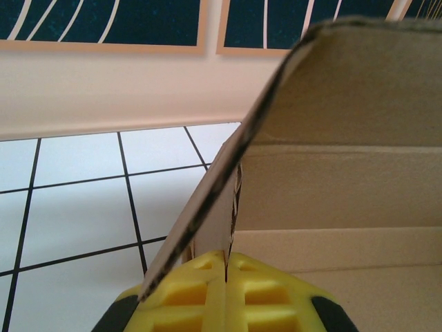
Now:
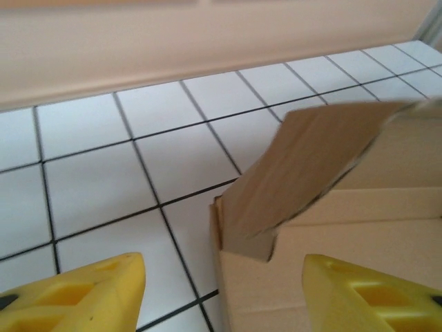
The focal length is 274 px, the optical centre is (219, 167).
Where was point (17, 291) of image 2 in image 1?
on the gripper
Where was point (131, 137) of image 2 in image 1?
[125, 173]
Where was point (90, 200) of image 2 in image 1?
[69, 230]
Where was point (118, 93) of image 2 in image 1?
[121, 133]
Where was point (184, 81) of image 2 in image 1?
[187, 127]
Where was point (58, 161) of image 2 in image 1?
[47, 189]
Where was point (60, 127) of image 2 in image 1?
[58, 158]
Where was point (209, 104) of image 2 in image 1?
[209, 149]
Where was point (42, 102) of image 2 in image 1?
[47, 136]
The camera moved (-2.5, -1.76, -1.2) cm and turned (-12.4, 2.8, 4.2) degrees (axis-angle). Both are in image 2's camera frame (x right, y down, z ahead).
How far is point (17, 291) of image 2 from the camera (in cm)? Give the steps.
Match in image 1: it moves with the camera, so can't triangulate
Depth ≈ 6.6 cm
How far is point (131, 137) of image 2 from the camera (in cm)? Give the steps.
Match in image 1: (125, 173)
Lens distortion: small
Without the rotation = (125, 173) rotated by (12.4, -2.8, -4.2) degrees = (107, 120)
Disparity in x = 107 − 131 = -24 px
Pixels from centre = 107 − 219 = -112 px
Depth = (focal length × move right − pixels from centre × move ahead) / disparity = (274 × (-2.5) − (-112) × (-1.2)) / (-24) = (-685 − 134.4) / (-24) = -819.4 / (-24) = 34.1 cm
